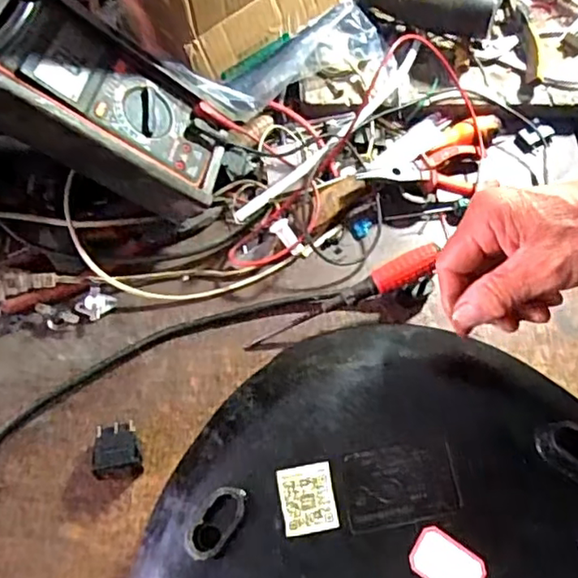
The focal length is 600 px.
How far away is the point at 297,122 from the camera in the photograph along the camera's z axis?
57.0 centimetres

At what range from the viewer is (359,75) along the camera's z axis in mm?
583

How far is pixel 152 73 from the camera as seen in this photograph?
49.6cm

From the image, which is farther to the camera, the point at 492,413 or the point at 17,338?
the point at 17,338

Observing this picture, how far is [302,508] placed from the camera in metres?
0.353

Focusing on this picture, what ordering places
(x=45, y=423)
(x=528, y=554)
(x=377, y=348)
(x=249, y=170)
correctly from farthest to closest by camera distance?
(x=249, y=170), (x=45, y=423), (x=377, y=348), (x=528, y=554)

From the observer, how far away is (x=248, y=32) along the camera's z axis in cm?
50.5

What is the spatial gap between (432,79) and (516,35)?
108mm

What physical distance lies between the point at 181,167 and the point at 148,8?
12.9 cm

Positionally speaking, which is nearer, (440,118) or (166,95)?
(166,95)

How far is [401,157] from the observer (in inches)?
21.73

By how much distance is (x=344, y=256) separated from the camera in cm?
52.9

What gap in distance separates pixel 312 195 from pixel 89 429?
26.0 cm

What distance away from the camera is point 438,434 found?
14.20 inches

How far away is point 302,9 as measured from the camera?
1.730 feet

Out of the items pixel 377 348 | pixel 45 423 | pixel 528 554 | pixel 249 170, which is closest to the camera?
pixel 528 554

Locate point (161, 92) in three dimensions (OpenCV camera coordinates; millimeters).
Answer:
(-106, -166, 501)

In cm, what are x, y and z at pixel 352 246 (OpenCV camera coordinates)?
(5.8, -3.9, 53.4)

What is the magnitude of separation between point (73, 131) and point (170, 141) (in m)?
0.087

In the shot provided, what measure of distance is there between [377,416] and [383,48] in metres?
0.387

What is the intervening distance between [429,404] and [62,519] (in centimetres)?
26.3

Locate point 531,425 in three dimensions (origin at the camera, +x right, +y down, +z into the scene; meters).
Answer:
(0.143, 0.079, 0.358)

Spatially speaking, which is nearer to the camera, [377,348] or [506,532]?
[506,532]
